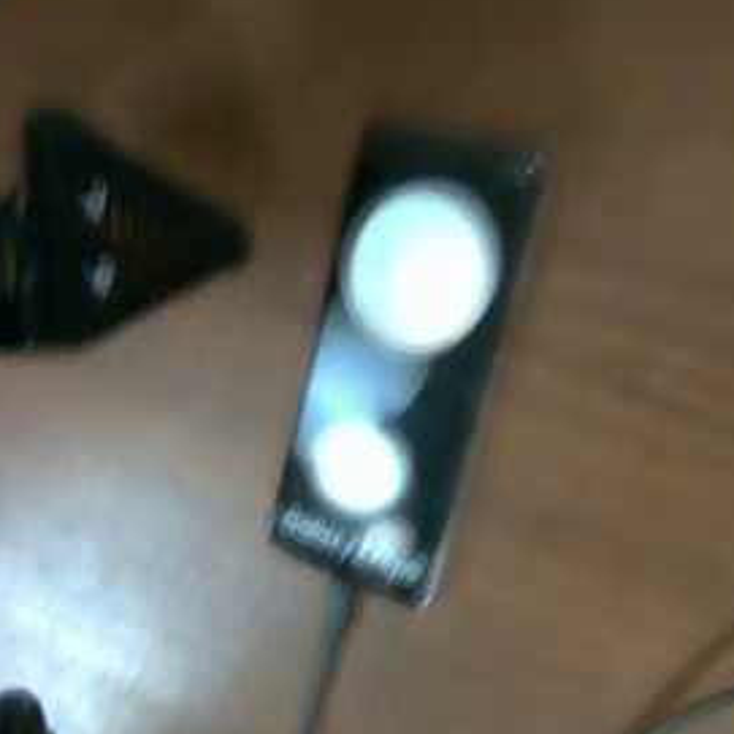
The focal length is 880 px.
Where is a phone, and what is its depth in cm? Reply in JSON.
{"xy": [404, 364], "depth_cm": 31.7}
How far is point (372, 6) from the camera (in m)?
0.321
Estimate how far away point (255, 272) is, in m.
0.346
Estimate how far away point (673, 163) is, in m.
0.283
